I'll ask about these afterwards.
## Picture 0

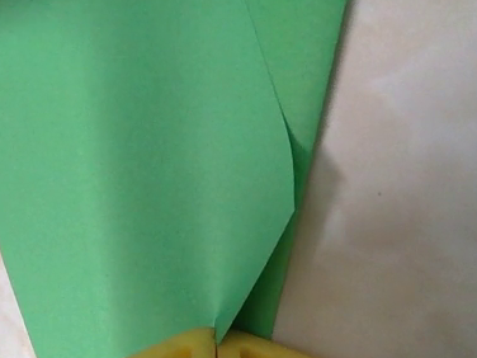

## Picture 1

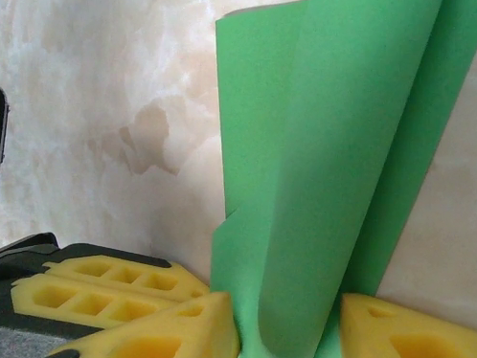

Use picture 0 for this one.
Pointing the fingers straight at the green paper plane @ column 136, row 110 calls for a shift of 0.6 inches to the left and 1.6 inches up.
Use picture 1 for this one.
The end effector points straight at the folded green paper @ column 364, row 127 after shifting 0.6 inches to the right and 1.9 inches up.
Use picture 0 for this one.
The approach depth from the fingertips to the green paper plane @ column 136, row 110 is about 0.9 inches.
